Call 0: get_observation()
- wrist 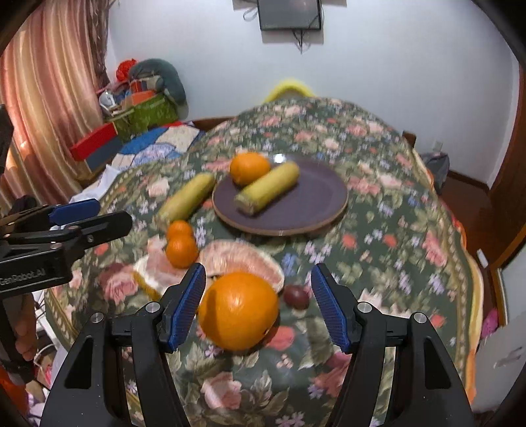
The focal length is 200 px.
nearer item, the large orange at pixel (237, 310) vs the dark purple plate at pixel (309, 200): the large orange
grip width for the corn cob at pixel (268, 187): 0.04m
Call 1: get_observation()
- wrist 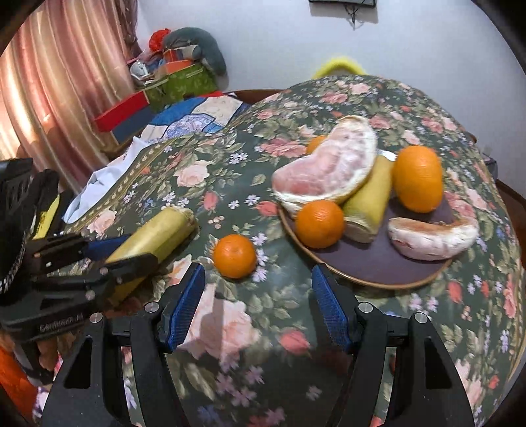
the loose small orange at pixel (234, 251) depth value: 0.15m
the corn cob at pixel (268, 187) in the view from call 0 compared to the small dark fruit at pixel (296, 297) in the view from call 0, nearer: the small dark fruit
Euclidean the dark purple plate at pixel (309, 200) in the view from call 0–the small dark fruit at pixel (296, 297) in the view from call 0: 0.15m
